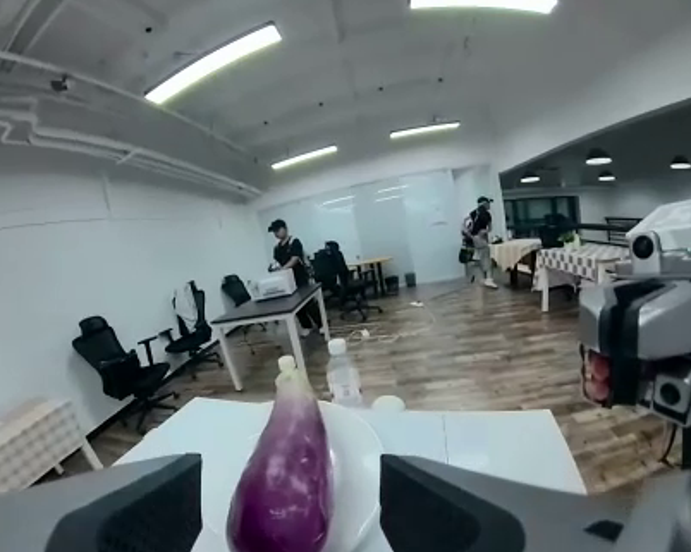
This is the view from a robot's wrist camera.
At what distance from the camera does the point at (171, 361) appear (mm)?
Approx. 2724 mm
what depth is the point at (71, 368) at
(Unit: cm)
Approx. 145.3 cm
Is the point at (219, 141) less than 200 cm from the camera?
Nope
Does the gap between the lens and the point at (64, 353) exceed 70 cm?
Yep
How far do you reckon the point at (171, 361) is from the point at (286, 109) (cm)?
Approx. 452.4 cm
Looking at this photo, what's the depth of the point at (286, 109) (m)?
Approx. 4.324 m
